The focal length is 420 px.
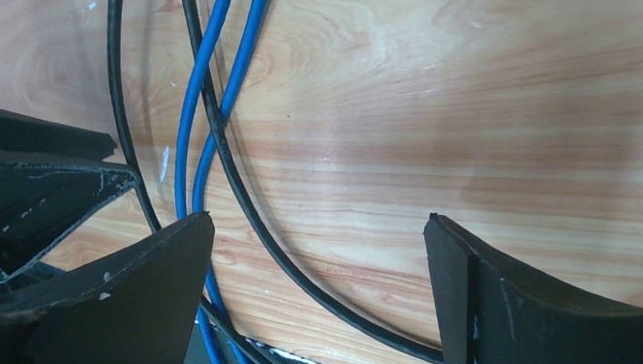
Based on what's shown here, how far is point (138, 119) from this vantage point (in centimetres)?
26.0

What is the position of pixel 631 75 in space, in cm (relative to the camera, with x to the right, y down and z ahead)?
(9.4, -3.2, 12.1)

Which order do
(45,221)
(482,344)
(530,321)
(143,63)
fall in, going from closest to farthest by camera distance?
(530,321), (482,344), (45,221), (143,63)

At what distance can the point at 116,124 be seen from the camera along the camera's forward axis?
25.9 cm

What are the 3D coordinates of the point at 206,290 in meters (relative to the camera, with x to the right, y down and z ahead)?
(-0.074, 0.071, 0.272)

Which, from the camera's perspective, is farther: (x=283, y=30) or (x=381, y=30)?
(x=283, y=30)

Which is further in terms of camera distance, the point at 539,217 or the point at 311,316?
the point at 311,316

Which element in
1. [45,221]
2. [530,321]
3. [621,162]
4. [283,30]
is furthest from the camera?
[45,221]

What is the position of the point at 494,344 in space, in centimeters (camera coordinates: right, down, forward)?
(3.5, 3.3, 8.4)

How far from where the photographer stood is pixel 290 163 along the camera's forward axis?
0.20 m

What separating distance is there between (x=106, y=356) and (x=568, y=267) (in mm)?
148

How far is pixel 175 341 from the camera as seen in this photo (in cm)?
11.7

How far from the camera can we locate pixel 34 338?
0.205ft

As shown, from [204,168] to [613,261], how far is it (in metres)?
0.19

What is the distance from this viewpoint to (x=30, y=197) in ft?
0.68

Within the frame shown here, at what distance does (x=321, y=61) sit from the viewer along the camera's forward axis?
0.18 metres

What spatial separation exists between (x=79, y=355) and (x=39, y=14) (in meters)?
0.30

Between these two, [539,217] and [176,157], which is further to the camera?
[176,157]

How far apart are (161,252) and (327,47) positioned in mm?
110

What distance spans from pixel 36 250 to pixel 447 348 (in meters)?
0.21

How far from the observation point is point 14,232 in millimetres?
207

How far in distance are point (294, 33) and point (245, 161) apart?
73 mm

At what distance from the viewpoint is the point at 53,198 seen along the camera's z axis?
0.21 meters
